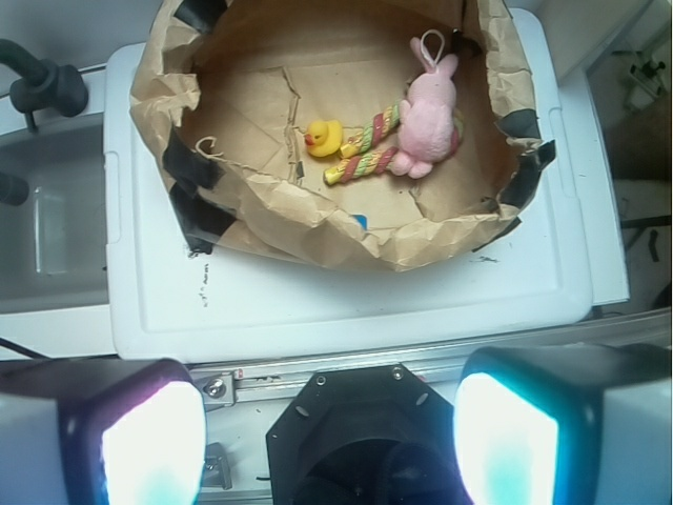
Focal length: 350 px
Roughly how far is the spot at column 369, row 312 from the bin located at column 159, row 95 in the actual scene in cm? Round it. Best guess: 22 cm.
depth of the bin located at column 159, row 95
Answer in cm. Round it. The depth is 20 cm.
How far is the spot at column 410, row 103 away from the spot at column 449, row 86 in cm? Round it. Close to 3 cm.
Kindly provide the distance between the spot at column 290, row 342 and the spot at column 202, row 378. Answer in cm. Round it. Estimated: 8 cm.
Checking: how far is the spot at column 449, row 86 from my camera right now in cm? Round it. The depth is 25 cm.
